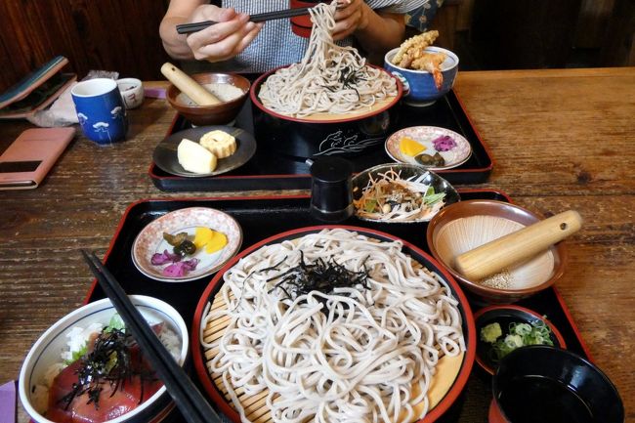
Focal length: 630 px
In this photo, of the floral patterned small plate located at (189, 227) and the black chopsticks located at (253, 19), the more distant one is the black chopsticks.
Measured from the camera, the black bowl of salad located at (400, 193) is 72.7 centimeters away.
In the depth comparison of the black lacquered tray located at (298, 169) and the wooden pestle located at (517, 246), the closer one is the wooden pestle.
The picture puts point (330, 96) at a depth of 80.7 centimeters.
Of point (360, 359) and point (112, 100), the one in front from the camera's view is point (360, 359).
